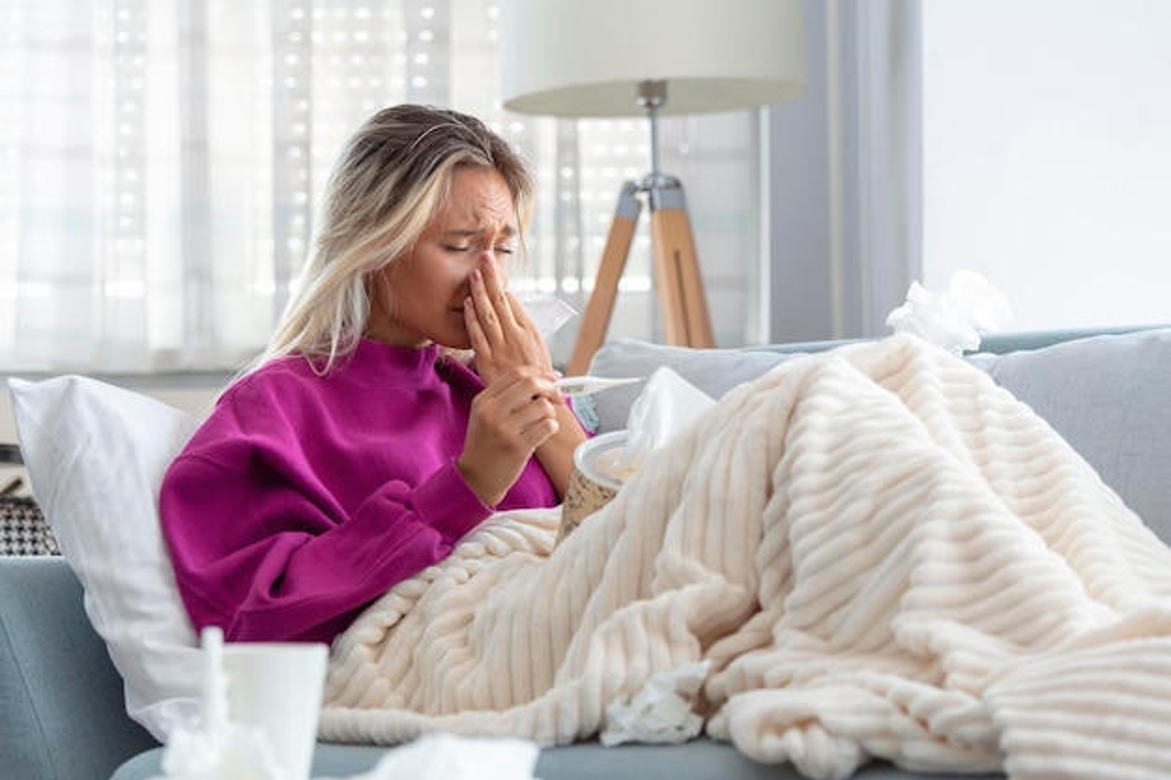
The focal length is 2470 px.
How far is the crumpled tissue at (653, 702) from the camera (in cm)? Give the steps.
Endpoints: (606, 718), (703, 718)
True size: about 6.6 cm
Size in pixels = 703 - 606 = 97 px
Distance = focal length * true size / size in pixels = 2470 * 6.6 / 97 = 168.1 cm
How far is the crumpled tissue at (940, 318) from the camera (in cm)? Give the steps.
Endpoints: (909, 287), (1006, 324)
True size: about 9.1 cm
Size in pixels = sqrt((1006 - 909)^2 + (324 - 287)^2) = 104 px
Distance = focal length * true size / size in pixels = 2470 * 9.1 / 104 = 216.1 cm
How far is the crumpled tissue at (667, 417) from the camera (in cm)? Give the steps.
Endpoints: (623, 465), (707, 394)
True size: about 8.5 cm
Size in pixels = sqrt((707 - 623)^2 + (465 - 394)^2) = 110 px
Distance = focal length * true size / size in pixels = 2470 * 8.5 / 110 = 190.9 cm
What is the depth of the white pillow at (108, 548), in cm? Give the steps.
Endpoints: (150, 396), (156, 739)
True size: about 27.6 cm
Size in pixels = sqrt((156 - 150)^2 + (739 - 396)^2) = 343 px
Distance = focal length * true size / size in pixels = 2470 * 27.6 / 343 = 198.8 cm
